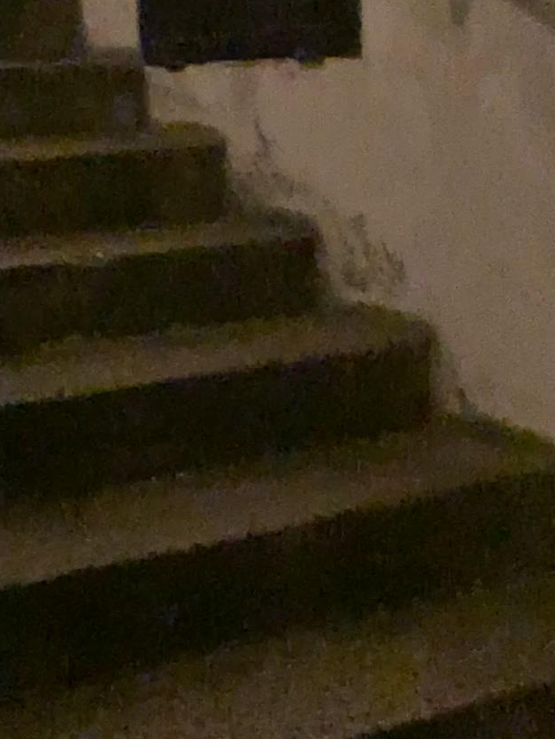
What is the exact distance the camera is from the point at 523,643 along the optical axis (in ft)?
6.91

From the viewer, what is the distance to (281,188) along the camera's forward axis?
111 inches

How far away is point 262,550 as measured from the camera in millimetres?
2128

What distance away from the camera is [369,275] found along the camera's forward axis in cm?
268

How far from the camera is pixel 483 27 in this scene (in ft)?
7.63

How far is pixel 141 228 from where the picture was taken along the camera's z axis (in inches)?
111

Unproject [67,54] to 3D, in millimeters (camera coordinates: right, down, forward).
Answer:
(-494, -745, 3304)

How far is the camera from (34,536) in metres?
2.05

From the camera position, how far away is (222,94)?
116 inches

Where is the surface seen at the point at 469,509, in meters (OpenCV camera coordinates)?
(0.30, 0.22, 2.33)

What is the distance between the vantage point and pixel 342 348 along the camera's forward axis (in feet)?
8.31

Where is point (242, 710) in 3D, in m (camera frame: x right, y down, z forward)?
(-0.05, 0.44, 1.88)
